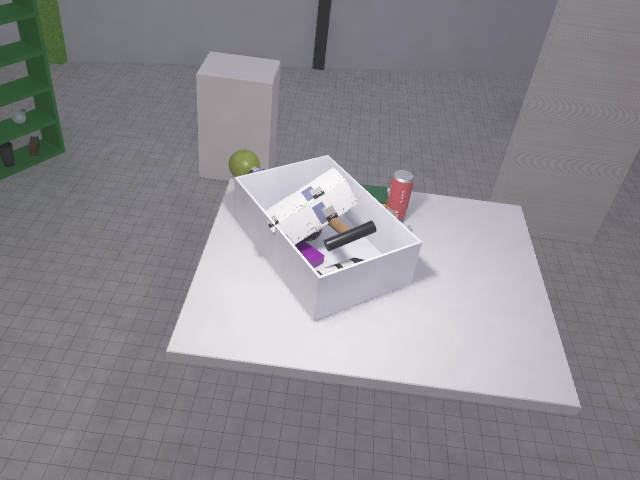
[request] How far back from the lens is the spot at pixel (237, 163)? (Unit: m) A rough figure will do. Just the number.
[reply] 1.6
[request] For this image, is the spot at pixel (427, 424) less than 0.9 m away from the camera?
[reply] nope
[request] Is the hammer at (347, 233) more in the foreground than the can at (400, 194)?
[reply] yep
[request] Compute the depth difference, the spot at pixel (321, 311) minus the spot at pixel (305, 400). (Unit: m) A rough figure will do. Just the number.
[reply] -0.7
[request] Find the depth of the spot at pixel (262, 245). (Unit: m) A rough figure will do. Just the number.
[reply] 1.4
